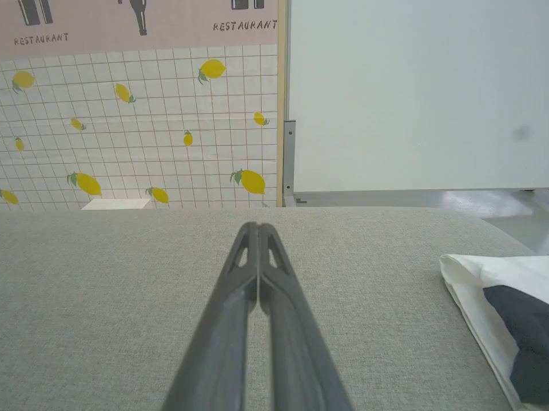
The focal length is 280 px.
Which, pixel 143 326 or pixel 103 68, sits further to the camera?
pixel 103 68

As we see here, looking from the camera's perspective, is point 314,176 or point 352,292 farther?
point 314,176

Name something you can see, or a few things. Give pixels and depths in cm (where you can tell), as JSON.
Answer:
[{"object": "garment", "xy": [522, 286]}, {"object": "white panel", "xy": [442, 91], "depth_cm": 96.8}]

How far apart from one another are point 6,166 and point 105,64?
1.747ft

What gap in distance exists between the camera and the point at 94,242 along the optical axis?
34.3 cm

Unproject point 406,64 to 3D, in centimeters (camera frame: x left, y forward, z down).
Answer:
(-41.7, 92.4, -45.0)

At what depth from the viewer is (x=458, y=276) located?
0.957ft

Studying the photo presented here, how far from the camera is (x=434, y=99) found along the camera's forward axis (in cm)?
97.8

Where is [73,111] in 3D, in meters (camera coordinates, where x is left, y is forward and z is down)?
(0.607, 0.782, -0.285)

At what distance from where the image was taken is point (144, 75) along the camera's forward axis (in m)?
0.747

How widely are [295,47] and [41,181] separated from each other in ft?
3.169

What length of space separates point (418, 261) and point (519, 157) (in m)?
1.068

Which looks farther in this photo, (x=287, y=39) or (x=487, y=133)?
(x=487, y=133)

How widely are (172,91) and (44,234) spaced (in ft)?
1.812

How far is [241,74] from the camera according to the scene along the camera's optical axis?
0.758m

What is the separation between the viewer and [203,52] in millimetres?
729

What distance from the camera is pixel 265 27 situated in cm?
71.0

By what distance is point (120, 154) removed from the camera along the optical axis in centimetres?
85.0
